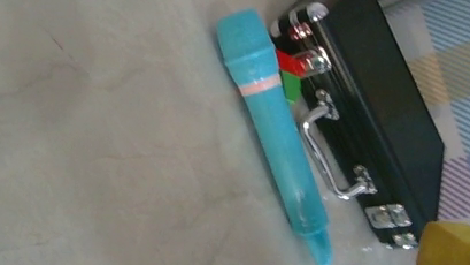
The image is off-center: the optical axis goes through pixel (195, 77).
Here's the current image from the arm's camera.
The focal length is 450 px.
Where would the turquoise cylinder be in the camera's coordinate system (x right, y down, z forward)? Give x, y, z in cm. (7.0, 4.3, 38.5)
